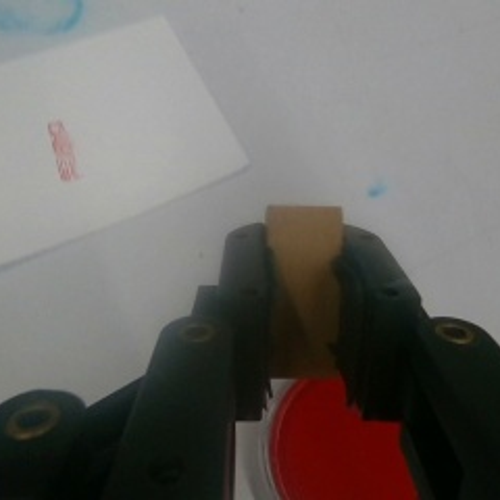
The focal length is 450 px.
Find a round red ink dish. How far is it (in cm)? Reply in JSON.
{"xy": [334, 453], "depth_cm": 18.7}
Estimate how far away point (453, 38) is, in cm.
28.8
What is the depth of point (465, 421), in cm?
5.6
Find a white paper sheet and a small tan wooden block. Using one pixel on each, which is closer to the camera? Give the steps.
White paper sheet: pixel (46, 144), depth ~ 21.8 cm
Small tan wooden block: pixel (303, 228), depth ~ 9.3 cm
Compare the depths: 9.3 < 21.8
Answer: small tan wooden block
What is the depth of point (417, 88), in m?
0.270
